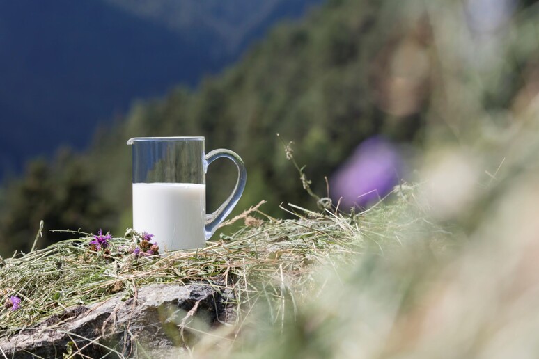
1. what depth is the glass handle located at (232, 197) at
48.3 in.
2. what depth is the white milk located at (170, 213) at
45.4 in.
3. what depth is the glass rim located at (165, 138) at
45.6 in.
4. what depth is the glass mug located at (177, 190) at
45.6 in.
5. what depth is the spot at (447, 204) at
23.4 in.
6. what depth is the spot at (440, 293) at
22.8 in.
